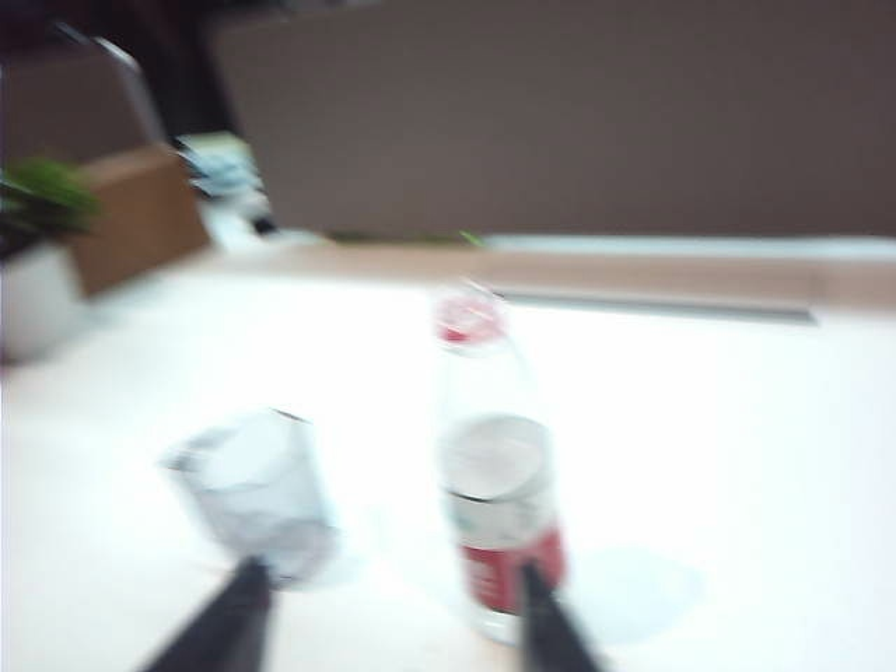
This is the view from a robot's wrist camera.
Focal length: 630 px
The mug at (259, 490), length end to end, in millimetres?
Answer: About 122 millimetres, I think.
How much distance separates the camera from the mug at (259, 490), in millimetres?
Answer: 397 millimetres or so.
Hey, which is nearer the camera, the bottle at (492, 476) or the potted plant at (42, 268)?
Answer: Closer: the bottle
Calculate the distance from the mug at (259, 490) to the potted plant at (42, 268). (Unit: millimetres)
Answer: 640 millimetres
